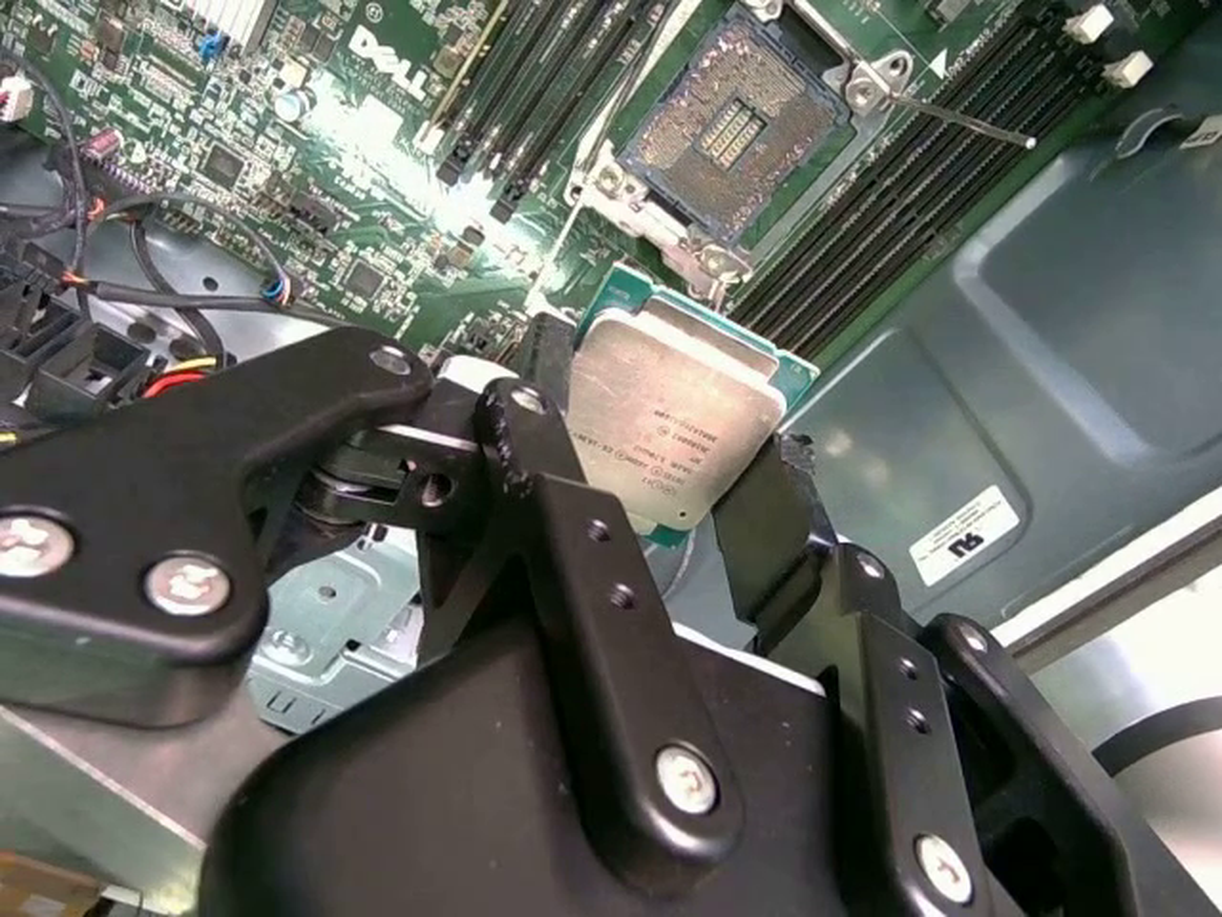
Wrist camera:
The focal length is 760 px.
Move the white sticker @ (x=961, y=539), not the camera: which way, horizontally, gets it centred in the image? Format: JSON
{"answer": "left"}
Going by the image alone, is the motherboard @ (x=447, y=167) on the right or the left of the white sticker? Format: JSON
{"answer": "left"}
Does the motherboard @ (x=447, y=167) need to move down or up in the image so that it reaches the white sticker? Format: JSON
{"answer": "down"}
